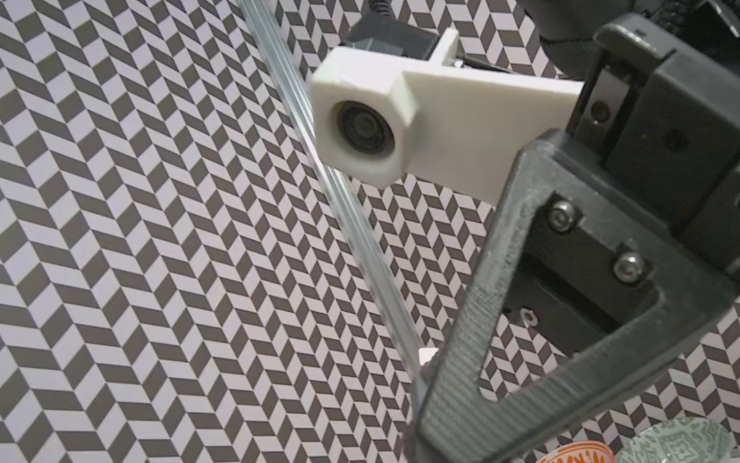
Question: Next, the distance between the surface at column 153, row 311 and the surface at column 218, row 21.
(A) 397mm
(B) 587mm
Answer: (A) 397mm

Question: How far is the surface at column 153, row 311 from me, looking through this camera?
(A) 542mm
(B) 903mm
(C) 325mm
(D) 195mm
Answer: (A) 542mm

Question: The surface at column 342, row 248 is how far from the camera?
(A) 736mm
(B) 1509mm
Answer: (A) 736mm

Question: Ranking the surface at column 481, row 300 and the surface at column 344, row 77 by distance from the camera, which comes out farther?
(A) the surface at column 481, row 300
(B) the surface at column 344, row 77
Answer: (B) the surface at column 344, row 77

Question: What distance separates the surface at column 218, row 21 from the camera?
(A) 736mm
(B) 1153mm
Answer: (A) 736mm

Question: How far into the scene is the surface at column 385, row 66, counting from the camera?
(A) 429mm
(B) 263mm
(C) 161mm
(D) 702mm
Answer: (C) 161mm

